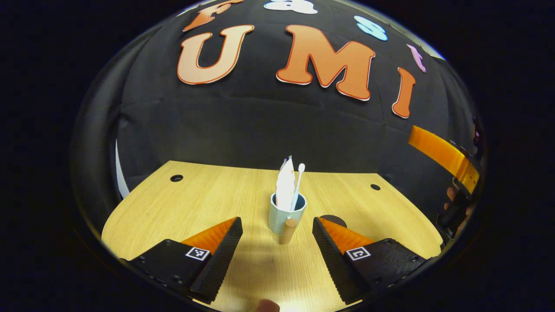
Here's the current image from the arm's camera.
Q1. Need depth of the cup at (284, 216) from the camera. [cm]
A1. 24 centimeters.

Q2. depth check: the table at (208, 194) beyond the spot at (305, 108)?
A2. No.

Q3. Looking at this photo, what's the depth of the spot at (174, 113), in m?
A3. 0.41 meters.

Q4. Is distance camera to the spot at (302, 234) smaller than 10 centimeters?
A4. No.

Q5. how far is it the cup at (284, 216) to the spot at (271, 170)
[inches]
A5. 13 inches.

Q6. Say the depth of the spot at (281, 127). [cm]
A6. 48 centimeters.

